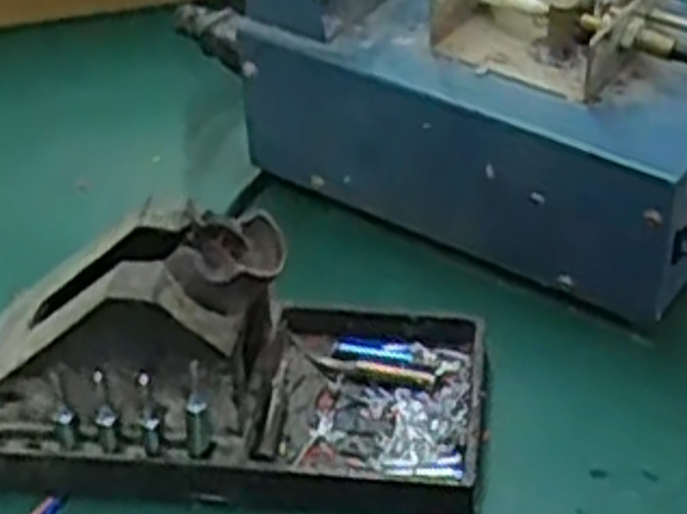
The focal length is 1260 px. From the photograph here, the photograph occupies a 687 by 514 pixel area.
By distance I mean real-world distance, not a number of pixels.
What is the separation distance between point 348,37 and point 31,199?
154 millimetres

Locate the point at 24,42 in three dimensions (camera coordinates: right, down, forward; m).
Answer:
(-0.163, -0.111, 0.667)

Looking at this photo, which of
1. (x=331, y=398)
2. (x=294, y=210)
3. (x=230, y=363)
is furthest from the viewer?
(x=294, y=210)

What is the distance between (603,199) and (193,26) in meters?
0.21

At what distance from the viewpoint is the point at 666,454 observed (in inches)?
15.80

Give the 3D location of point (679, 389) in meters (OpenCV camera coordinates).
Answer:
(0.115, 0.046, 0.424)

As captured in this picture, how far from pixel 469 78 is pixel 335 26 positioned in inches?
2.40

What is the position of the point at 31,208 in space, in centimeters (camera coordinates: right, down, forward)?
(-12.8, -2.0, 53.6)

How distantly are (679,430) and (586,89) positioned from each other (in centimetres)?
12.5

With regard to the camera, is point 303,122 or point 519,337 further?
point 303,122

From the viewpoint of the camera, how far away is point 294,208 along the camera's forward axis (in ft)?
1.72

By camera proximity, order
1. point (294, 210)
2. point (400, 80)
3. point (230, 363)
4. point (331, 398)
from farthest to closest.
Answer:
1. point (294, 210)
2. point (400, 80)
3. point (331, 398)
4. point (230, 363)

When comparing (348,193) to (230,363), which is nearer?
(230,363)

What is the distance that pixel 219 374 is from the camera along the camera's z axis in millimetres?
379

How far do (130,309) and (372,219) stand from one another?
0.16 meters

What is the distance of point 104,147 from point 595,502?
28.5cm

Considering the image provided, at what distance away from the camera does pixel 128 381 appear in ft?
1.25

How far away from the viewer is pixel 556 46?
0.47 metres

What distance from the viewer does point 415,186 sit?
1.575 feet

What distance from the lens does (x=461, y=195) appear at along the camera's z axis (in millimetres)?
469

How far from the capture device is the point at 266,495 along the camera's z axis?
0.39 m

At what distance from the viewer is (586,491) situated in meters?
0.39

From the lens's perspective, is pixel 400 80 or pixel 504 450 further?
pixel 400 80
